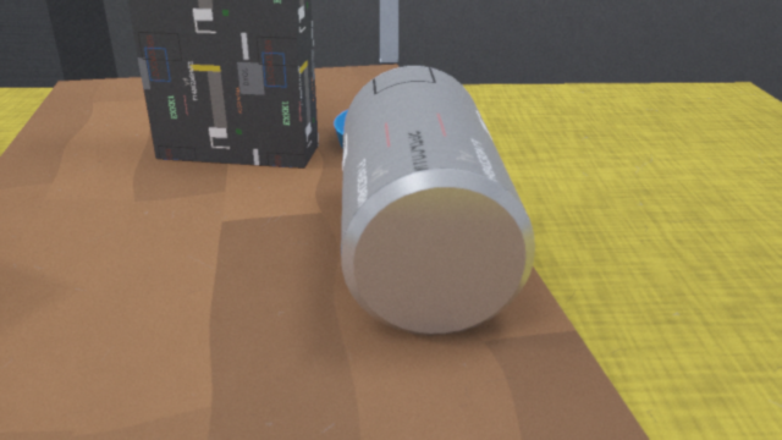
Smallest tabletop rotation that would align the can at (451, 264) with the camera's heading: 3°
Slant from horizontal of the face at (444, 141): 7°
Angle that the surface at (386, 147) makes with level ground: 30°
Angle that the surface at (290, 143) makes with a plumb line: 0°
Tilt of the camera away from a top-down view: 61°
